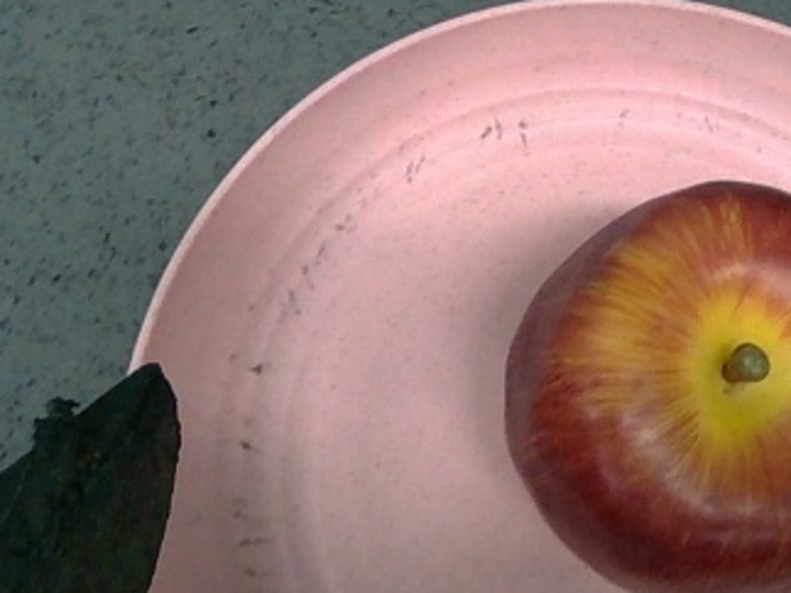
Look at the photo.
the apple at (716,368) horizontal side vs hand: right
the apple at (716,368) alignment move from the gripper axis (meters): right: 0.031, then down: 0.040
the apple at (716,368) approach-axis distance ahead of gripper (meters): 0.056
